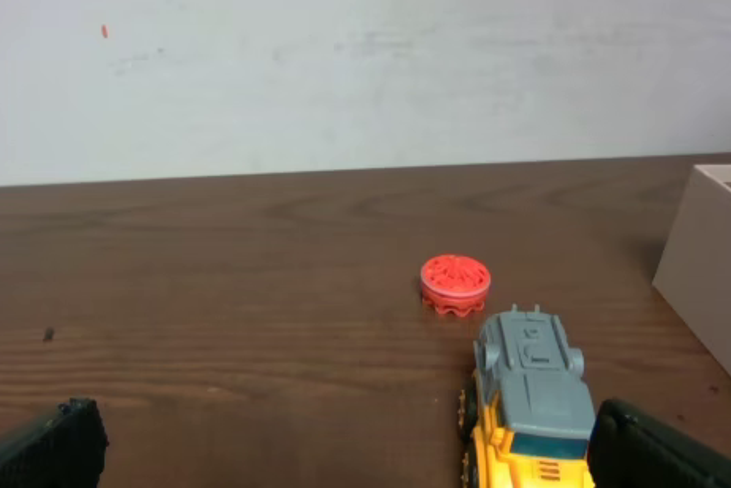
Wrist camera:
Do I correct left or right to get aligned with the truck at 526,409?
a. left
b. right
b.
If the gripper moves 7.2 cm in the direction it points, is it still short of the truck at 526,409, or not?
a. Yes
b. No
a.
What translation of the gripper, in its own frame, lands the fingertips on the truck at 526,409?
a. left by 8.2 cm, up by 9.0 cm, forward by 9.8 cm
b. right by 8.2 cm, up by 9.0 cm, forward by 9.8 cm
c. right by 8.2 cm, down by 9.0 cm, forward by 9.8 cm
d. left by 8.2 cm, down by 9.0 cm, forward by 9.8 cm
c.
